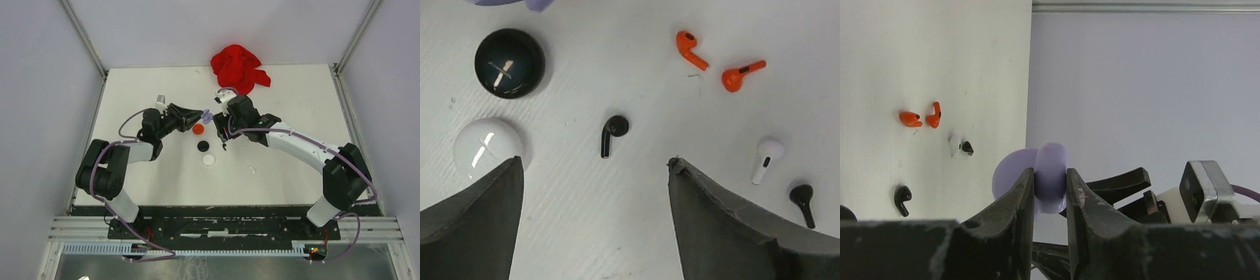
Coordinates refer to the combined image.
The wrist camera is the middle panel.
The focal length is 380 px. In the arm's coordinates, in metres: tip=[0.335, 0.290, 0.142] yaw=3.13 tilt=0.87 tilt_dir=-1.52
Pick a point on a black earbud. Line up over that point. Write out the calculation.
Black earbud: pixel (619, 125)
Where the gripper would land: (609, 142)
Error right in the image ~ 0.008 m
Error up in the image ~ 0.012 m
Image right, in the arm's axes = (cos(yaw), sin(yaw)) = (cos(3.13), sin(3.13)) = (-1.000, 0.012)
Image up, in the arm's axes = (-sin(yaw), cos(yaw)) = (-0.012, -1.000)
Move = error right * image right + error up * image up = 0.008 * (-1.000, 0.012) + 0.012 * (-0.012, -1.000) = (-0.008, -0.012) m
Goal = tip + move = (0.335, 0.290) + (-0.008, -0.012) = (0.327, 0.278) m
Distance to move = sqrt((-0.008)**2 + (-0.012)**2) = 0.014 m
Lined up already (within 0.02 m)? 0.014 < 0.02, so yes
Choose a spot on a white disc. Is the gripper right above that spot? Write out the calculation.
White disc: pixel (487, 149)
Where the gripper would land: (609, 142)
Error right in the image ~ -0.083 m
Error up in the image ~ -0.005 m
Image right, in the arm's axes = (cos(yaw), sin(yaw)) = (cos(3.13), sin(3.13)) = (-1.000, 0.012)
Image up, in the arm's axes = (-sin(yaw), cos(yaw)) = (-0.012, -1.000)
Move = error right * image right + error up * image up = -0.083 * (-1.000, 0.012) + (-0.005) * (-0.012, -1.000) = (0.083, 0.004) m
Goal = tip + move = (0.335, 0.290) + (0.083, 0.004) = (0.418, 0.294) m
Distance to move = sqrt(0.083**2 + 0.004**2) = 0.083 m
Lined up (within 0.02 m)? 0.083 >= 0.02, so no
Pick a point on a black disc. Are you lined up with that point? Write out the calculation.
Black disc: pixel (510, 63)
Where the gripper would land: (609, 142)
Error right in the image ~ -0.066 m
Error up in the image ~ 0.054 m
Image right, in the arm's axes = (cos(yaw), sin(yaw)) = (cos(3.13), sin(3.13)) = (-1.000, 0.012)
Image up, in the arm's axes = (-sin(yaw), cos(yaw)) = (-0.012, -1.000)
Move = error right * image right + error up * image up = -0.066 * (-1.000, 0.012) + 0.054 * (-0.012, -1.000) = (0.065, -0.055) m
Goal = tip + move = (0.335, 0.290) + (0.065, -0.055) = (0.400, 0.235) m
Distance to move = sqrt(0.065**2 + (-0.055)**2) = 0.085 m
Lined up (within 0.02 m)? 0.085 >= 0.02, so no
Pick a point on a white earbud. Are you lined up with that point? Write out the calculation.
White earbud: pixel (766, 159)
Where the gripper would land: (609, 142)
Error right in the image ~ 0.107 m
Error up in the image ~ -0.011 m
Image right, in the arm's axes = (cos(yaw), sin(yaw)) = (cos(3.13), sin(3.13)) = (-1.000, 0.012)
Image up, in the arm's axes = (-sin(yaw), cos(yaw)) = (-0.012, -1.000)
Move = error right * image right + error up * image up = 0.107 * (-1.000, 0.012) + (-0.011) * (-0.012, -1.000) = (-0.107, 0.012) m
Goal = tip + move = (0.335, 0.290) + (-0.107, 0.012) = (0.228, 0.302) m
Distance to move = sqrt((-0.107)**2 + 0.012**2) = 0.108 m
Lined up (within 0.02 m)? 0.108 >= 0.02, so no
